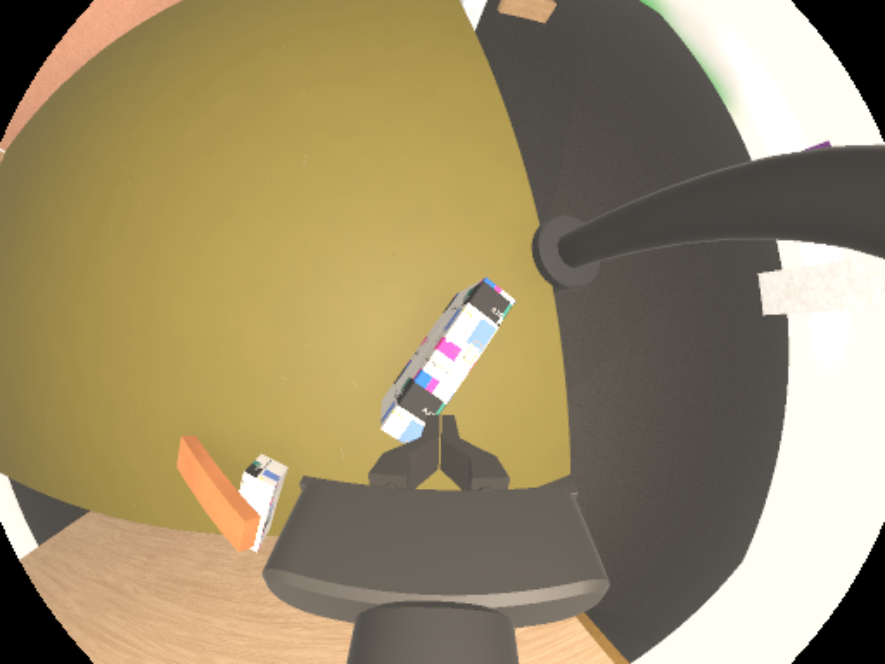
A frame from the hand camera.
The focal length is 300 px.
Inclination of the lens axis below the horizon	79°
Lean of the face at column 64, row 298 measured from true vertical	90°
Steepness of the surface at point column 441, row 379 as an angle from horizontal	0°
